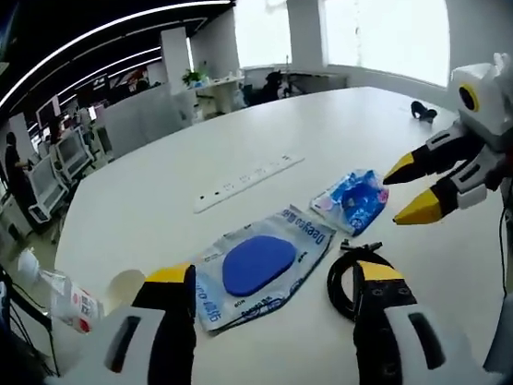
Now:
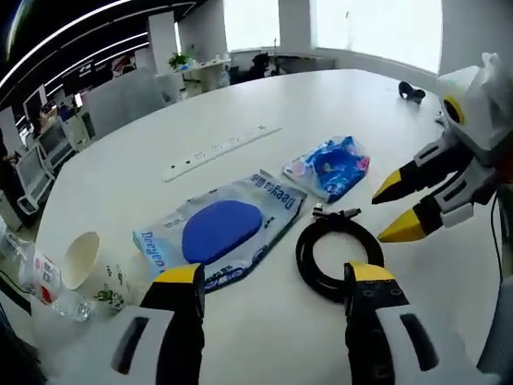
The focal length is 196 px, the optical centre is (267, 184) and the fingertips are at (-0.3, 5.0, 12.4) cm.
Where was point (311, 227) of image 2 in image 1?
[339, 260]
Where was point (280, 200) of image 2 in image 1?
[311, 236]
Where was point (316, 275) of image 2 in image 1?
[344, 302]
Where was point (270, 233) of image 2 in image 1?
[304, 266]
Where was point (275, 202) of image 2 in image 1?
[307, 238]
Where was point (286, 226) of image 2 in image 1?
[318, 260]
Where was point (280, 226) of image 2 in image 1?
[313, 260]
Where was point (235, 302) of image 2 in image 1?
[273, 328]
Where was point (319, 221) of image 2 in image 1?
[347, 254]
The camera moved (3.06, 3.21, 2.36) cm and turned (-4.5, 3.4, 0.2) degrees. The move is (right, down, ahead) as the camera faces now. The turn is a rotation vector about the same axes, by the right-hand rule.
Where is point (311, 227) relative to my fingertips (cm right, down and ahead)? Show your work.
In image 1: (339, 260)
Lens distortion: too large to triangulate
Depth by eye ≈ 22.5 cm
Right of the camera ≈ 5.2 cm
Down from the camera ≈ 5.1 cm
Offset = (right, down, depth) - fingertips = (5.2, 5.1, 22.5) - (-0.3, 5.0, 12.4) = (5.5, 0.1, 10.1) cm
Is that point where the fingertips would close? no
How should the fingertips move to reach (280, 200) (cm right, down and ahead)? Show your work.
In image 1: (311, 236)
Lens distortion: too large to triangulate
Depth by eye ≈ 26.0 cm
Right of the camera = (x - centre x) * depth / focal length = (280 - 267) * 26.0 / 196 = 1.7 cm
Down from the camera = (y - centre y) * depth / focal length = (200 - 184) * 26.0 / 196 = 2.1 cm
Offset = (right, down, depth) - fingertips = (1.7, 2.1, 26.0) - (-0.3, 5.0, 12.4) = (2.0, -2.9, 13.6) cm
Is that point where the fingertips would close? no
